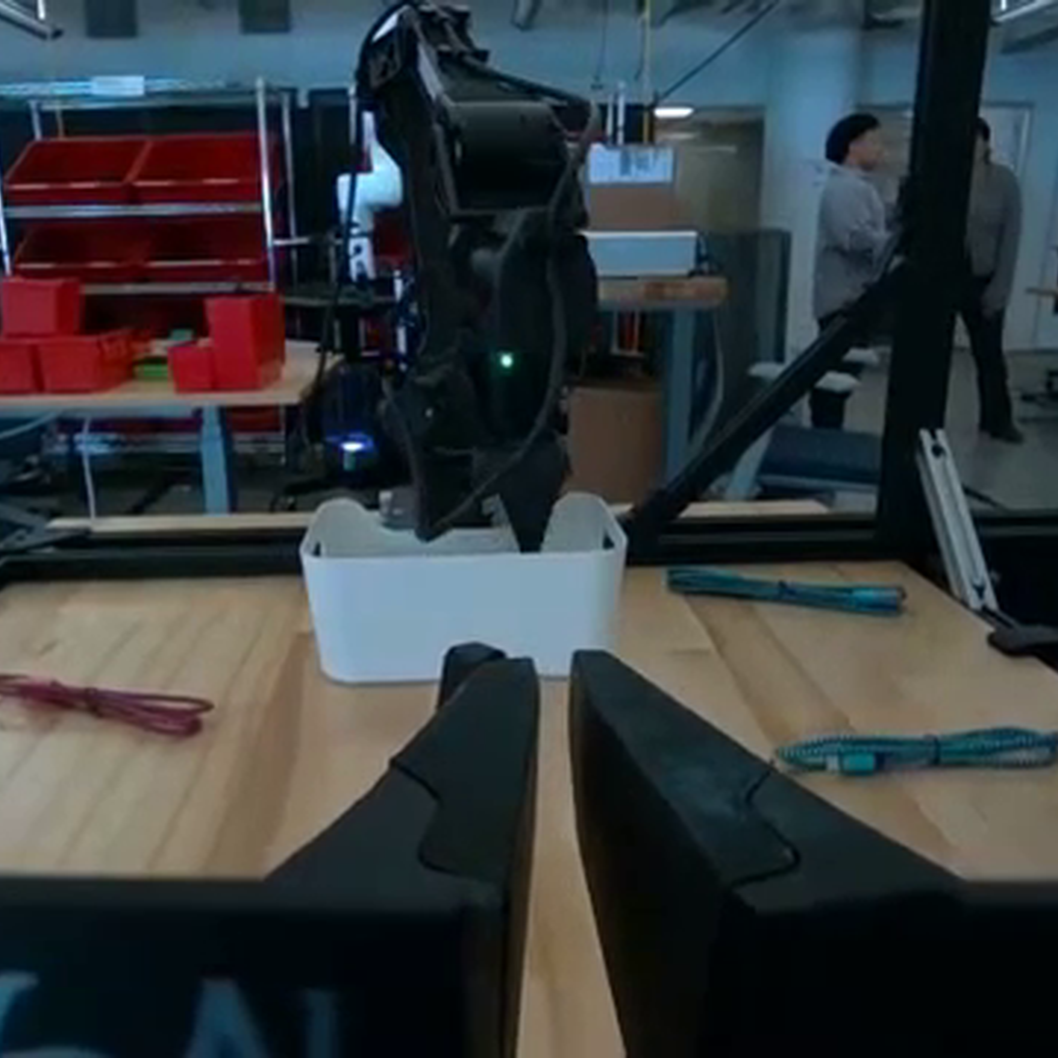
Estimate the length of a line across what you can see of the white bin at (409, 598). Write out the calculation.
Real span ≈ 18.1 cm
Opposite edges: (310, 592), (619, 584)
Apparent span = √((619 - 310)² + (592 - 584)²) = 309 px
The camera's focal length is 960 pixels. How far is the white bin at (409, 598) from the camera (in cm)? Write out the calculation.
Distance = focal length × real span / apparent span = 960 × 18.1 / 309 = 56.2 cm
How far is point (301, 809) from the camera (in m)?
0.447
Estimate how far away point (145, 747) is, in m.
0.504
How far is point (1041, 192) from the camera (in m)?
4.899
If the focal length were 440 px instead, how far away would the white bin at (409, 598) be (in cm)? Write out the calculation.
Distance = focal length × real span / apparent span = 440 × 18.1 / 309 = 25.8 cm
